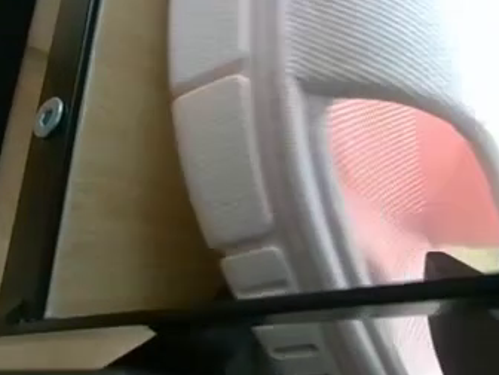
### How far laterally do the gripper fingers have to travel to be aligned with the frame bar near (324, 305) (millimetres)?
My estimate is 9 mm to the left.

